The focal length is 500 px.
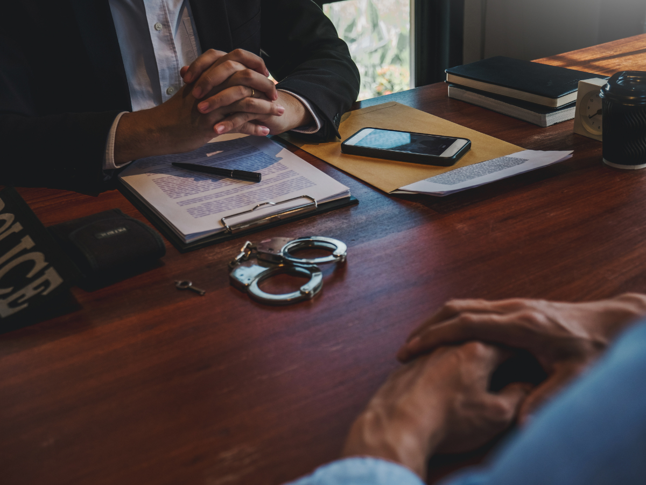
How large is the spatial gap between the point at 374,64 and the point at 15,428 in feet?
10.3

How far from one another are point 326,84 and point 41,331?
87cm

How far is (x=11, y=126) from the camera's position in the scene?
105 cm

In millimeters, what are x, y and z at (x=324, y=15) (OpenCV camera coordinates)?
(6, -697, 1526)

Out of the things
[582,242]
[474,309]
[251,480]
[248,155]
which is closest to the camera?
[251,480]

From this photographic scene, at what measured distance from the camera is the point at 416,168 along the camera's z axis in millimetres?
972

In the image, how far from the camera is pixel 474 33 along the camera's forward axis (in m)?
3.35

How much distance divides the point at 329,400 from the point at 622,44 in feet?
6.15

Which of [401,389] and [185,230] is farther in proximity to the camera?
[185,230]

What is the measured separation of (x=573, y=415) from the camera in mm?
218

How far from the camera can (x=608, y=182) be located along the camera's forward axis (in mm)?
889

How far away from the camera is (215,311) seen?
2.09 feet

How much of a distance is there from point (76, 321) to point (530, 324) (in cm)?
54

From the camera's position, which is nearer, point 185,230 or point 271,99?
point 185,230

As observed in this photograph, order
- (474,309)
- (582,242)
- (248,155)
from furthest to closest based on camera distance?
(248,155) > (582,242) > (474,309)

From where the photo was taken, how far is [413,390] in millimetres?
447

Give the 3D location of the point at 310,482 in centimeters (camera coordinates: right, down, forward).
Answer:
(-1, 19, 38)

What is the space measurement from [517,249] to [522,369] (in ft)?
0.87

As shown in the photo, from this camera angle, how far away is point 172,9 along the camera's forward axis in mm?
1366

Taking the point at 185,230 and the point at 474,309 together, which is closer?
the point at 474,309

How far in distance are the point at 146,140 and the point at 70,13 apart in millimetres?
451

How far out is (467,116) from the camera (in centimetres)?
124

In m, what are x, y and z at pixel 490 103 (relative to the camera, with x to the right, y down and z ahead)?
(0.43, -0.35, 1.26)
